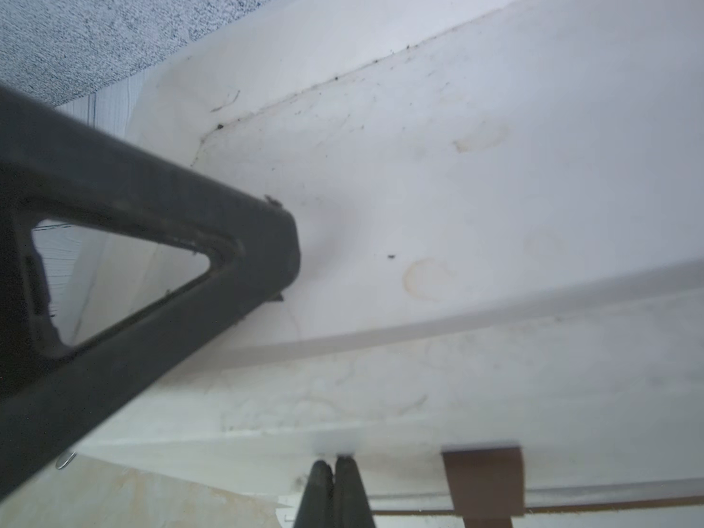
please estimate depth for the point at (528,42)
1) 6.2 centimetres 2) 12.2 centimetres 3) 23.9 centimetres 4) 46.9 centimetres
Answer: 2
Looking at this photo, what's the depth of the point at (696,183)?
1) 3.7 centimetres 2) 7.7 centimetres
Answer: 2
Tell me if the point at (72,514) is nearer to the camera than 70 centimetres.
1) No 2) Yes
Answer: 2
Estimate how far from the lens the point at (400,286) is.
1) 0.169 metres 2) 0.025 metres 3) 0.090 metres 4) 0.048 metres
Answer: 3
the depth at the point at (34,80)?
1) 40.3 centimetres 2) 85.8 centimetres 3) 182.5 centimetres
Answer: 1
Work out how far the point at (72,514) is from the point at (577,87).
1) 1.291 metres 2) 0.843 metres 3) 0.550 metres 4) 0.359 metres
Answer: 3
